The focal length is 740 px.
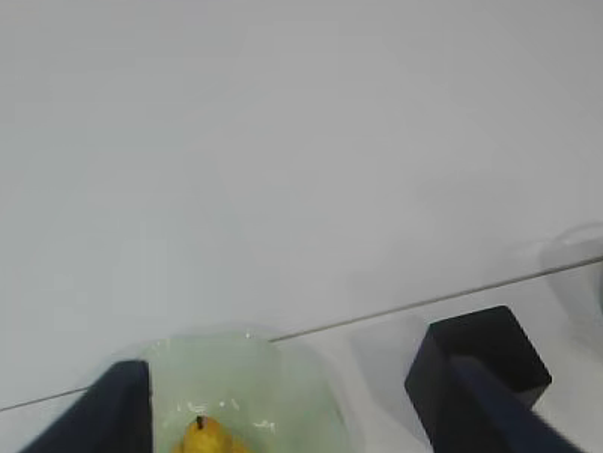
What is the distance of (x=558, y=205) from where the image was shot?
84.2cm

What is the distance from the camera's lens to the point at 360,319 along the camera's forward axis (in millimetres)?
723

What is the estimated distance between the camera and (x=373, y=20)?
1.028m

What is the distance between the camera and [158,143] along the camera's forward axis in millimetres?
844

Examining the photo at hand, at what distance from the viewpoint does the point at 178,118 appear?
2.862ft

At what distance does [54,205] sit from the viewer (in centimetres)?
77.3

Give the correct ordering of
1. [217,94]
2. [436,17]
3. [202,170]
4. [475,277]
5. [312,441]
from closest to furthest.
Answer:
[312,441] < [475,277] < [202,170] < [217,94] < [436,17]

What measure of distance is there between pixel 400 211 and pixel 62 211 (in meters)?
0.362

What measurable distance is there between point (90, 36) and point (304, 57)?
0.277 m

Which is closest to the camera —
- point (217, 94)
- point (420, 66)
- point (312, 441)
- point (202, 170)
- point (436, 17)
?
point (312, 441)

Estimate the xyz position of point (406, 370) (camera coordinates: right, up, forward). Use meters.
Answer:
(0.098, -0.134, 0.693)

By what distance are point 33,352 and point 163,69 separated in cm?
40.8

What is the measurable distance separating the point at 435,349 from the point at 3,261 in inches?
16.73

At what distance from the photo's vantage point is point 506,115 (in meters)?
0.930

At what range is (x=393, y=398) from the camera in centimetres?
67.4

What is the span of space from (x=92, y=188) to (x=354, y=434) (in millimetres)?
378

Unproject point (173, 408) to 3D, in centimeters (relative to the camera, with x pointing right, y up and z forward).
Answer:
(-11.0, -15.6, 63.4)

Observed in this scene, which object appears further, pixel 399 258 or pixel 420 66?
pixel 420 66

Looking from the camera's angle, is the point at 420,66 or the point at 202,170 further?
the point at 420,66

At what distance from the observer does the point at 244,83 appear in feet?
3.022

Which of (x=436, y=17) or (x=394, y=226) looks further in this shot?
(x=436, y=17)

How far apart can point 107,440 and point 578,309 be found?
0.732m

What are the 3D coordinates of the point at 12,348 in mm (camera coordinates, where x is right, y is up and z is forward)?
(-262, -110, 668)
